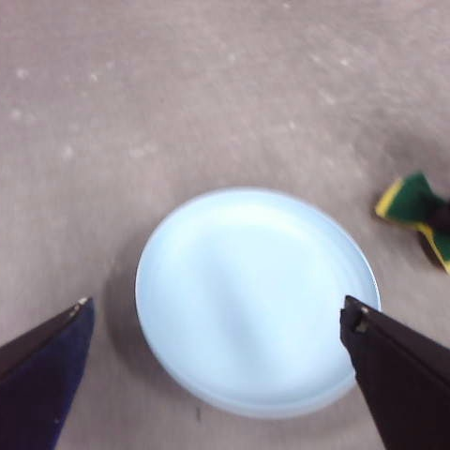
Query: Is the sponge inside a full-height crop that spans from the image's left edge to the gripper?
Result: No.
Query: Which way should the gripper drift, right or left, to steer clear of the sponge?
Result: Left.
